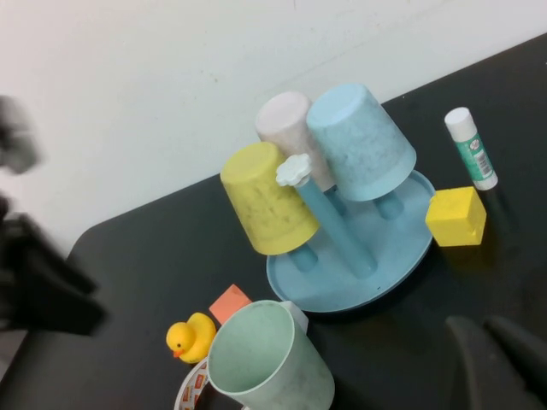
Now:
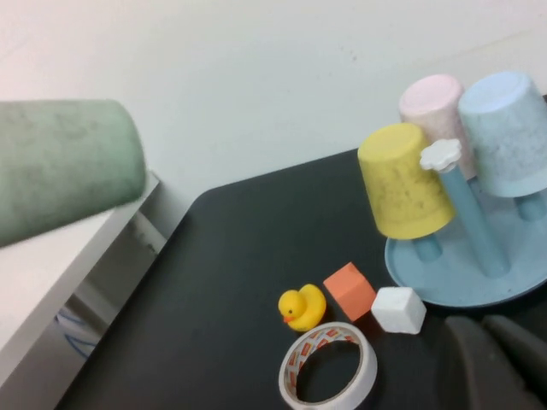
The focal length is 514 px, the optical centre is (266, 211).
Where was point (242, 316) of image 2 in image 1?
[133, 358]
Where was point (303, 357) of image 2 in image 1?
[198, 390]
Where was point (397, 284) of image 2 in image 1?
[279, 299]
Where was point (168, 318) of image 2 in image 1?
[55, 373]
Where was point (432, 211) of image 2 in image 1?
[299, 223]
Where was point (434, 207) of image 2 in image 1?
[299, 219]
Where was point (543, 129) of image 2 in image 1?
[383, 134]
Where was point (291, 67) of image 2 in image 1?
[153, 95]
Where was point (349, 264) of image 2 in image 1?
[233, 286]
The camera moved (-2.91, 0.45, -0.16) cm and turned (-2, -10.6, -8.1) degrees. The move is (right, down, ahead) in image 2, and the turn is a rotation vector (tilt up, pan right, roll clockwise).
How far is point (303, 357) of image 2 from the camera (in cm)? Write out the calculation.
Match in image 1: (198, 390)
Lens distortion: small
Without the rotation = (198, 390) rotated by (2, 10.6, 8.1) degrees = (271, 364)
Shift in x = 271 - 303 = -32 px
Pixels from centre = 271 - 266 = 5 px
Depth = (focal length * move right - pixels from centre * move ahead) / shift = (514 * (-2.91) - 5 * (-0.16)) / (-32) = (-1495.74 - (-0.8)) / (-32) = -1494.94 / (-32) = 46.7 cm
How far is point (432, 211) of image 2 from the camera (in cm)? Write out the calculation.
Match in image 1: (299, 223)
Lens distortion: small
Without the rotation = (299, 223) rotated by (2, 10.6, 8.1) degrees = (396, 217)
Shift in x = 396 - 432 = -36 px
Pixels from centre = 396 - 266 = 130 px
Depth = (focal length * move right - pixels from centre * move ahead) / shift = (514 * (-2.91) - 130 * (-0.16)) / (-36) = (-1495.74 - (-20.8)) / (-36) = -1474.94 / (-36) = 41.0 cm
